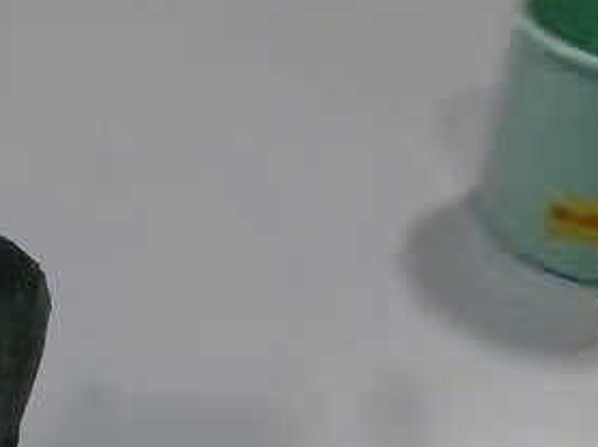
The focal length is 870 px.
larger camera distance pixel (553, 20) or pixel (237, 325): pixel (553, 20)
pixel (110, 82) distance from viewpoint: 387 mm
pixel (175, 278) range from camera: 283 mm
pixel (420, 349) depth: 264 mm
real distance pixel (175, 278) to pixel (237, 325): 30 mm
